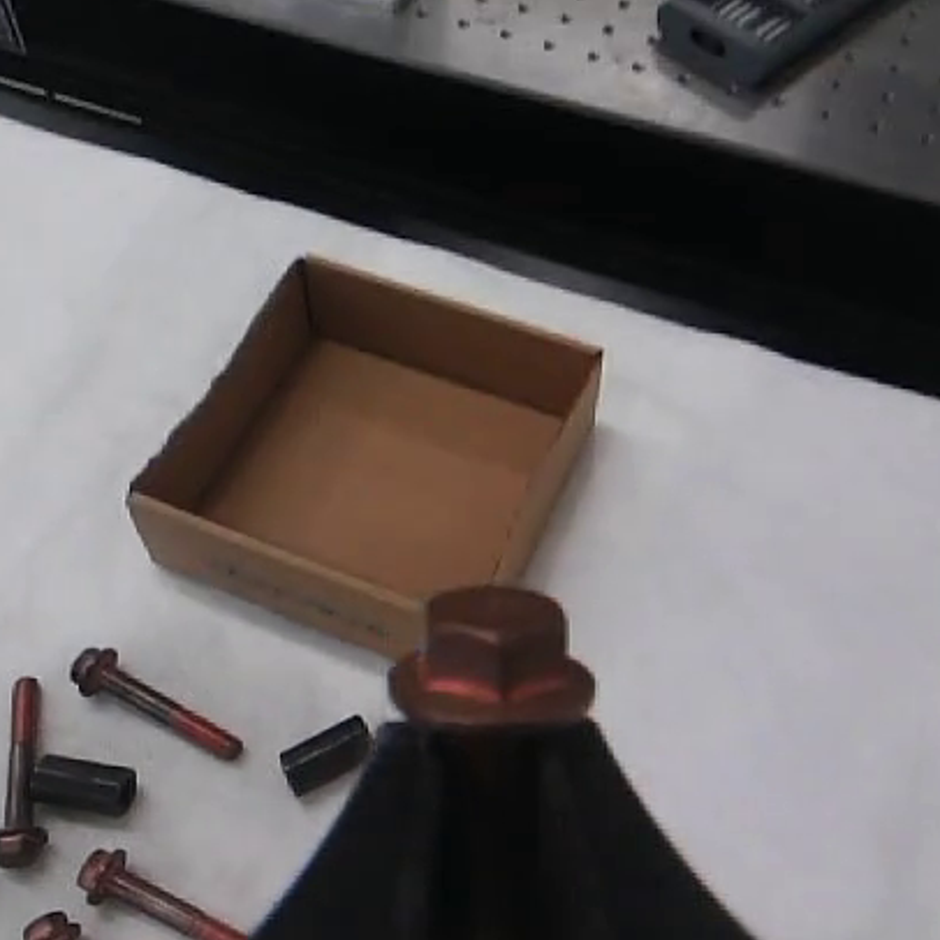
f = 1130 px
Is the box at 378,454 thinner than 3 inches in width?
No

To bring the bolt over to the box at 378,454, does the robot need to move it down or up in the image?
Up

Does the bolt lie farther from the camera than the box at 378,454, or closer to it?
Closer

